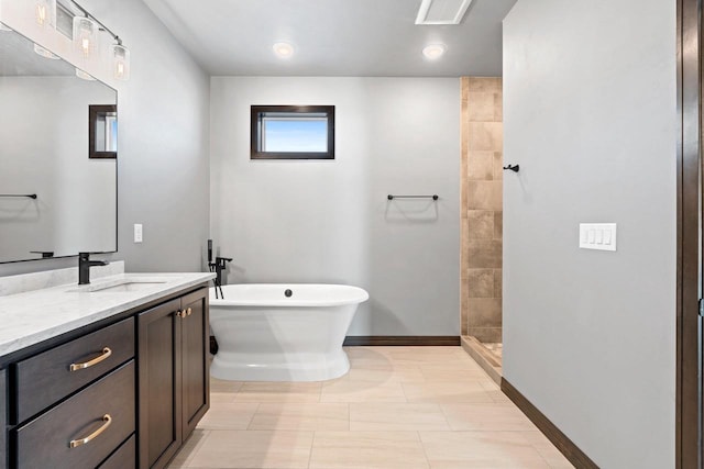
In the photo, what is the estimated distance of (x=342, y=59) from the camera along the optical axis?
11.1 feet

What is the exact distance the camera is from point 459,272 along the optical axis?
3801 mm

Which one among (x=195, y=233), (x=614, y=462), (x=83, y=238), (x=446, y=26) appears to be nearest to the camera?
(x=614, y=462)

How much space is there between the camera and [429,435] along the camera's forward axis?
2.15 m

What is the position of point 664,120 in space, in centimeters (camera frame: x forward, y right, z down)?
(135, 107, -39)

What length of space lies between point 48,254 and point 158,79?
152 centimetres

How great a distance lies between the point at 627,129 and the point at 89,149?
243cm

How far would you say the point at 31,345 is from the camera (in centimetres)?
94

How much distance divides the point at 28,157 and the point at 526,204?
8.20ft

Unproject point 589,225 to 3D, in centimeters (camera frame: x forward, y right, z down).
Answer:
(176, 106, -4)

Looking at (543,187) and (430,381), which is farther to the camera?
(430,381)

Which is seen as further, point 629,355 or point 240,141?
point 240,141

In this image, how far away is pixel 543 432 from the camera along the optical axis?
2.14 meters

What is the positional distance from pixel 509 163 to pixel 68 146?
2483 millimetres

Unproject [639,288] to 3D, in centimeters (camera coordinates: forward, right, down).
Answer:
(146, 107, 20)

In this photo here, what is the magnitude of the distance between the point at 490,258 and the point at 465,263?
0.23 m

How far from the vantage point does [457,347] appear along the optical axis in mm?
3746

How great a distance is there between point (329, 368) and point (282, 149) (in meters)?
2.11

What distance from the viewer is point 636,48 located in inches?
58.2

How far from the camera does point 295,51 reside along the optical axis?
3.21 meters

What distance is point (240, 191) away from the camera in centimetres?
380

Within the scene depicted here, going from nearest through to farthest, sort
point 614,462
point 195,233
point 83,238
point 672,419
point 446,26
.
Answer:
point 672,419
point 614,462
point 83,238
point 446,26
point 195,233

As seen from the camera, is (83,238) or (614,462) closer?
(614,462)
